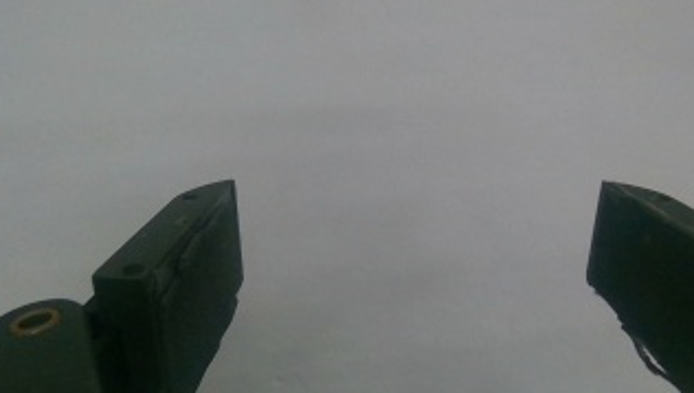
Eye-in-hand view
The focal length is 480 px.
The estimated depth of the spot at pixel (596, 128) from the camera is 7 in.
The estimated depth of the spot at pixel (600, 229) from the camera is 4 in.
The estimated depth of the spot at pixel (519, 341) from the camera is 5 in.
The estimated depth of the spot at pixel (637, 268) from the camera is 3 in.
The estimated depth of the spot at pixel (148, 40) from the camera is 7 in.
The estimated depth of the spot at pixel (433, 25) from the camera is 8 in.
